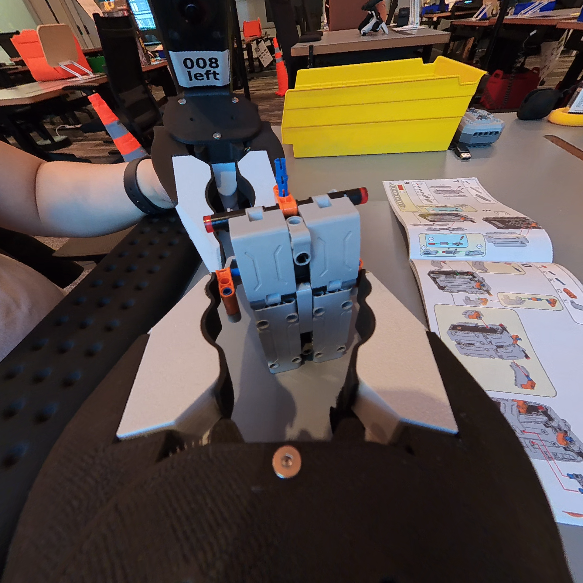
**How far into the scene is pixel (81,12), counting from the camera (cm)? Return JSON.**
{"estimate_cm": 497.0}

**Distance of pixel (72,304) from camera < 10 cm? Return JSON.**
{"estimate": false}

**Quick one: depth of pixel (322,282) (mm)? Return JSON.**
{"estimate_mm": 123}

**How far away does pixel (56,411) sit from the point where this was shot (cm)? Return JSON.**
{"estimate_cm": 15.1}

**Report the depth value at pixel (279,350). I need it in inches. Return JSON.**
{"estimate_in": 6.2}

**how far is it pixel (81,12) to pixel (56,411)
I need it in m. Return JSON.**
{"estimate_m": 8.551}

